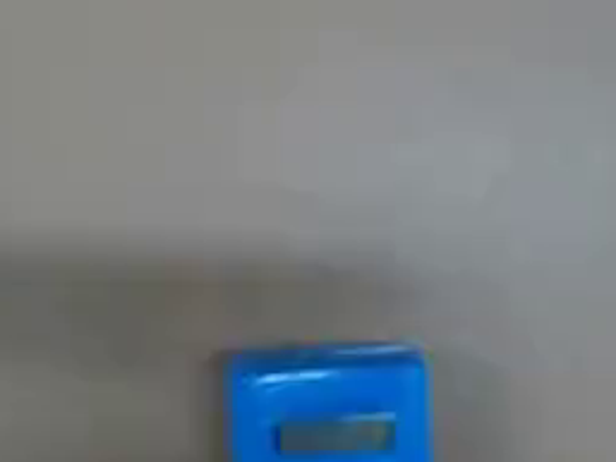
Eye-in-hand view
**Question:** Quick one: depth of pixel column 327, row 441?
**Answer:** ~23.8cm.

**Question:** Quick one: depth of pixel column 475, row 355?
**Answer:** ~26.7cm.

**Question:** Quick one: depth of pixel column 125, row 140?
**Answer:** ~27.0cm.

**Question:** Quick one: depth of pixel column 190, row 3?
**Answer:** ~27.0cm.

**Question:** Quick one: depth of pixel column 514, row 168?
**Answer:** ~26.8cm.

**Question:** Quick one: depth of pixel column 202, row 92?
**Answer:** ~27.0cm.

